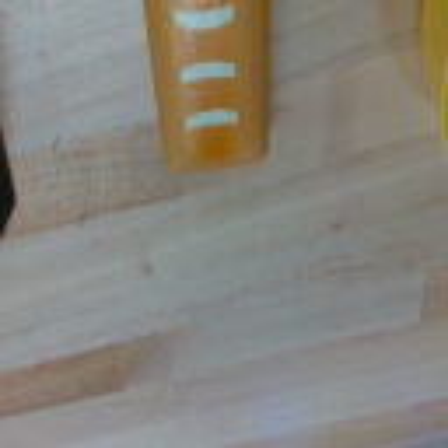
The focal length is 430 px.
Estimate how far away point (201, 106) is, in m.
0.178
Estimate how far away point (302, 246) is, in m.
0.252
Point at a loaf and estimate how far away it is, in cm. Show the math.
Location: (218, 82)
Opposite edges: (155, 85), (267, 85)
Size in pixels = 267 - 155 = 112 px
Physical size ≈ 4.6 cm
Distance from the camera = focal length × physical size / size in pixels = 430 × 4.6 / 112 = 17.7 cm
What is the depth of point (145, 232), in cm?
24.0
